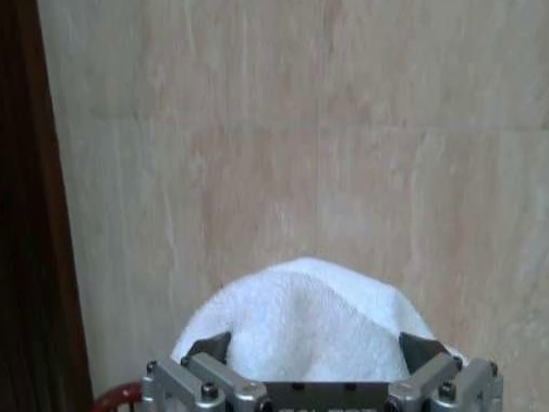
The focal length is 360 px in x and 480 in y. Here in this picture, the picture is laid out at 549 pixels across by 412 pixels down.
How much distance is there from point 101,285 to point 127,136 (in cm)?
11.9

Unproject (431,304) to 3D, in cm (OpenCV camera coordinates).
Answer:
(13.5, 6.3, 29.1)

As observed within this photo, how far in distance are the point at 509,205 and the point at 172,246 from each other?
28.9cm

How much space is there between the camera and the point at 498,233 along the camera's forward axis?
27.0 centimetres

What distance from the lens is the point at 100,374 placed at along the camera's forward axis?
383 millimetres

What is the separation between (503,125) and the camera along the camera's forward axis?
0.841ft

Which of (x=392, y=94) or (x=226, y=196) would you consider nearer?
(x=392, y=94)

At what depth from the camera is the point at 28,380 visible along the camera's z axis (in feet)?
1.846

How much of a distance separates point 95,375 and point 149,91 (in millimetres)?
237

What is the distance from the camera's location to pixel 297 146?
293mm

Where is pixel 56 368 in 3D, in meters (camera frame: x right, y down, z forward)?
(-0.227, 0.128, 0.378)

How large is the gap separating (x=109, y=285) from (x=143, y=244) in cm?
5.3

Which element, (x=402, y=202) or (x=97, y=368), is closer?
(x=402, y=202)

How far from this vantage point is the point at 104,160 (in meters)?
0.334

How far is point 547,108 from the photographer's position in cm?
24.8

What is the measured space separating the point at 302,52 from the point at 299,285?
0.145 meters

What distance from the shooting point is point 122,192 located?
33.6 cm

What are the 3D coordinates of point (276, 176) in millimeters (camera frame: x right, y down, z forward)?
(2, -19, 301)

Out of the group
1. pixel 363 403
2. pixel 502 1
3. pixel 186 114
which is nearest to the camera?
pixel 363 403

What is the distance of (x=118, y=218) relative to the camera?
1.123 feet

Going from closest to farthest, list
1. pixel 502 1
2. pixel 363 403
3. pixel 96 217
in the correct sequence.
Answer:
pixel 363 403 → pixel 502 1 → pixel 96 217

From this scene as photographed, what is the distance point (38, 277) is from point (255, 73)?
261 millimetres

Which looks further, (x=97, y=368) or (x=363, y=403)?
(x=97, y=368)
